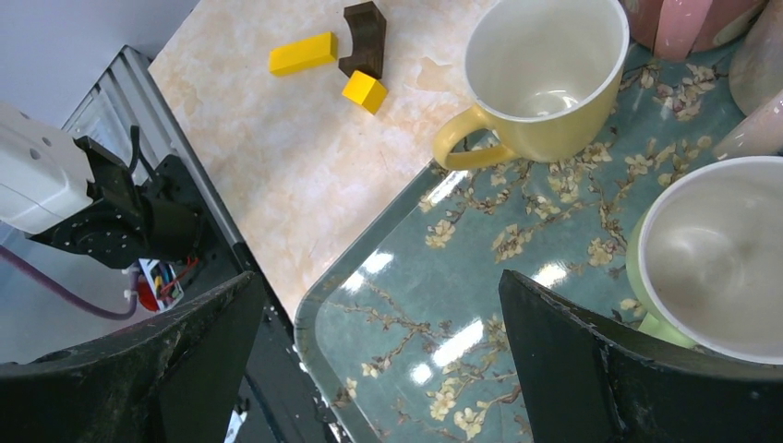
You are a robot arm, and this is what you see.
Which vertical line of a 3x3 composition grid lies closer to the mug at [548, 46]: right or left?
=> right
Should the operator aim the camera further right or left to frame the mug at [548, 46] in the middle?
=> right
